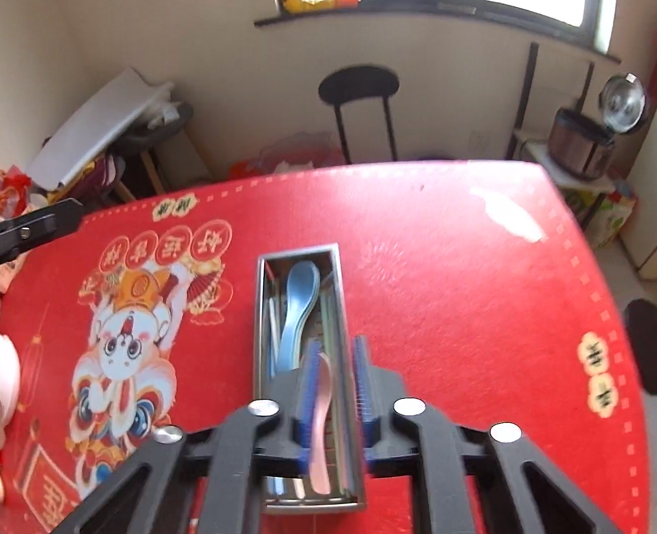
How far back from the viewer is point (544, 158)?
3.146 ft

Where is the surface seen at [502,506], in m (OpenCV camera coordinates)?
(0.038, 0.052, 0.044)

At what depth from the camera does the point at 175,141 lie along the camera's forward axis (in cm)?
108.8

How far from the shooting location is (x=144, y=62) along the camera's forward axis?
854 millimetres

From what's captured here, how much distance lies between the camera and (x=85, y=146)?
700 mm

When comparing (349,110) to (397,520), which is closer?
(397,520)

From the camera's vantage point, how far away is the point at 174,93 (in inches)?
38.68

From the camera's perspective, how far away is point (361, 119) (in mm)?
1136

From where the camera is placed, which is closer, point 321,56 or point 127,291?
point 127,291

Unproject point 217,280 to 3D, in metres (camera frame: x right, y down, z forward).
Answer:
(-0.154, 0.017, 0.411)

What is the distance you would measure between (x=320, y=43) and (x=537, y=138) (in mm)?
986

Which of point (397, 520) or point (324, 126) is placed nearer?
point (397, 520)

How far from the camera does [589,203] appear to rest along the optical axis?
103.7 cm

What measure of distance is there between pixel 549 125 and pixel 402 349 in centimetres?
141.7

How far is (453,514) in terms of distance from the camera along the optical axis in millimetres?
41

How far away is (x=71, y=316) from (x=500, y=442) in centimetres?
61.4

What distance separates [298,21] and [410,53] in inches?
16.19
